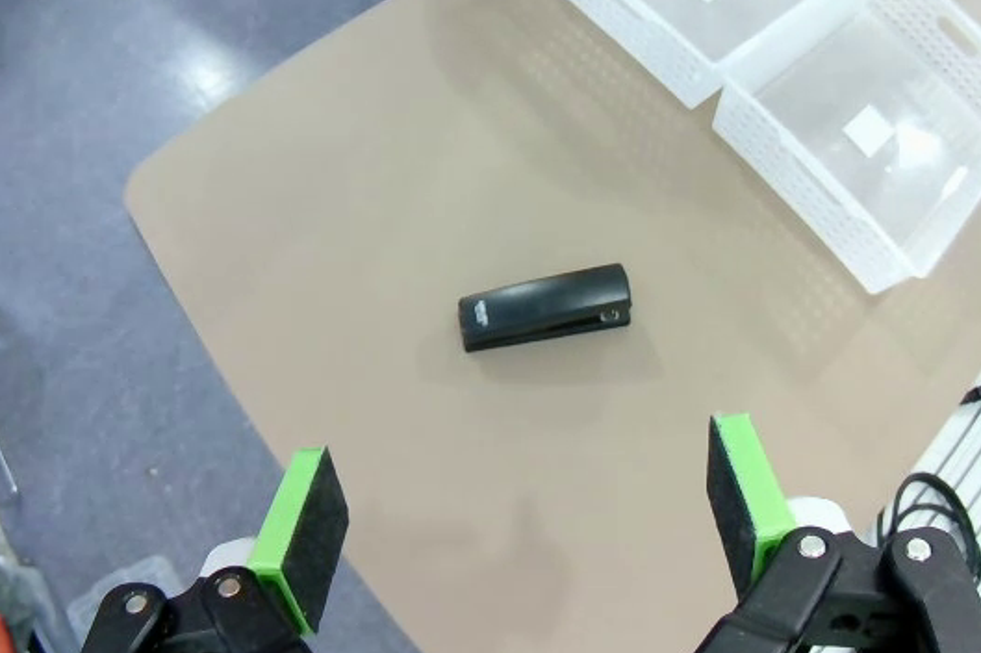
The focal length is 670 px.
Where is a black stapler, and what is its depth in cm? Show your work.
Position in the image: (586, 301)
Edge pixels: (461, 322), (629, 293)
Size in pixels = sqrt((629 - 461)^2 + (322 - 293)^2) = 170 px
Actual size: about 11.2 cm
Depth = focal length * actual size / size in pixels = 670 * 11.2 / 170 = 44.1 cm
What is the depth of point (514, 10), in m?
0.584
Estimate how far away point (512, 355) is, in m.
0.468
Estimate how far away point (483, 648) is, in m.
0.393
